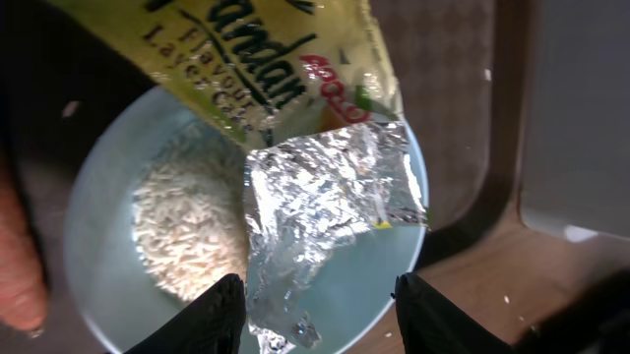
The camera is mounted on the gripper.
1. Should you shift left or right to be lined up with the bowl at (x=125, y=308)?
left
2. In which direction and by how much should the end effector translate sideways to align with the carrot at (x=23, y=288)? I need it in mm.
left 101
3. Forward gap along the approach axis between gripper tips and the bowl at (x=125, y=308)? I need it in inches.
0.2
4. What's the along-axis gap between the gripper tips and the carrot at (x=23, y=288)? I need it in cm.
1.1
